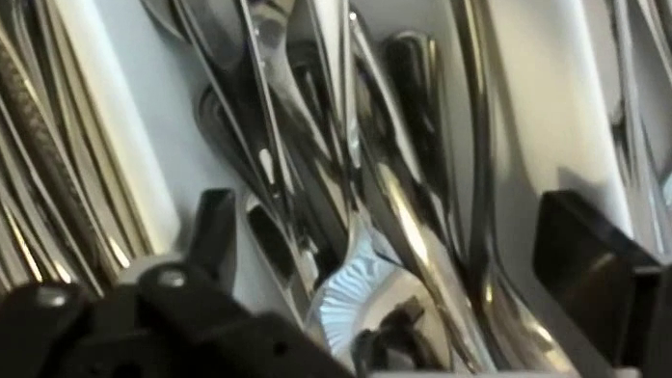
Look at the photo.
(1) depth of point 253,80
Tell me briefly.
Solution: Close to 17.3 centimetres.
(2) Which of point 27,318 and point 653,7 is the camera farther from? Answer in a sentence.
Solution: The more distant is point 653,7.
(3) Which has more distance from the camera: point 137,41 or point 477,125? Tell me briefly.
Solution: point 477,125
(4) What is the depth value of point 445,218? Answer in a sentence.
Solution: It's about 18.4 centimetres away.
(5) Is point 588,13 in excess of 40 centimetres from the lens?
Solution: no
